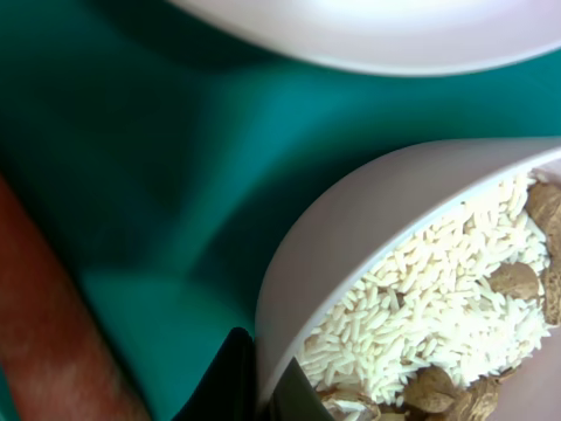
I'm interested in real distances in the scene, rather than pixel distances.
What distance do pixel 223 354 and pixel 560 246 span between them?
4.31 inches

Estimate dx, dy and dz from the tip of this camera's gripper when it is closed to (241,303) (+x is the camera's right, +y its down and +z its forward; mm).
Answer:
(-4, -7, 17)

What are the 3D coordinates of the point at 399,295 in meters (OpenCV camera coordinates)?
(0.035, 0.025, 0.114)

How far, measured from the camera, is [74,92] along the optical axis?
0.080 meters

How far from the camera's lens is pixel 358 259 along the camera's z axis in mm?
69

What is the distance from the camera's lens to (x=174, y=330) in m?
0.110

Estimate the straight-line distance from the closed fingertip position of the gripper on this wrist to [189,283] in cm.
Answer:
2.5

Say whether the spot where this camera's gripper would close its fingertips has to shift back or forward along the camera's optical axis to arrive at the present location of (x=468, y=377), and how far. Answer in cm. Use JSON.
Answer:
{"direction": "forward", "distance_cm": 3.4}

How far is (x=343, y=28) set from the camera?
0.245ft

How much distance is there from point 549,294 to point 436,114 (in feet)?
0.244

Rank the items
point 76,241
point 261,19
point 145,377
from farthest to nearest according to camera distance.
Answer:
1. point 145,377
2. point 76,241
3. point 261,19

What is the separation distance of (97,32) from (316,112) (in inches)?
2.05

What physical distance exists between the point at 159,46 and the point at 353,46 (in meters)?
0.041

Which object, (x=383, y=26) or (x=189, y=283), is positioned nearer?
(x=383, y=26)

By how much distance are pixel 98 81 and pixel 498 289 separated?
0.128m

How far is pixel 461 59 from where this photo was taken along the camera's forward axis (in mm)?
74

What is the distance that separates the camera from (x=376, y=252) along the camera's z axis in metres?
0.067

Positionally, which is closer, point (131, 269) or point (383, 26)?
point (383, 26)

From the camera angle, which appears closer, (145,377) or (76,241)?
(76,241)

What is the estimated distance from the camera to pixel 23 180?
8.4 centimetres

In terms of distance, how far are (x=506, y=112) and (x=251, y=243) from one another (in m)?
0.079

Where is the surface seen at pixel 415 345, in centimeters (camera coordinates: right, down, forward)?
(4.1, 4.2, 11.9)

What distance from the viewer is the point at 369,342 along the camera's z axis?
4.48 inches

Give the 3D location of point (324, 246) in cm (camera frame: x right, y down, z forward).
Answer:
(0.9, 0.8, 8.2)

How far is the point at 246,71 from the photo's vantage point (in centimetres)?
8.7

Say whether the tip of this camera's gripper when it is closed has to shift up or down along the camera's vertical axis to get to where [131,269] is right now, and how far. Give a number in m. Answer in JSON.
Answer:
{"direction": "up", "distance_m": 0.018}

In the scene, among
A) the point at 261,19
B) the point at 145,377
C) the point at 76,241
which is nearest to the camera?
the point at 261,19
